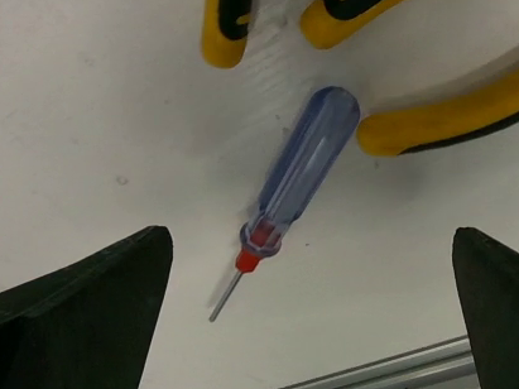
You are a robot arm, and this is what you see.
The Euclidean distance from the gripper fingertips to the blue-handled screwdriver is 1.9 cm.
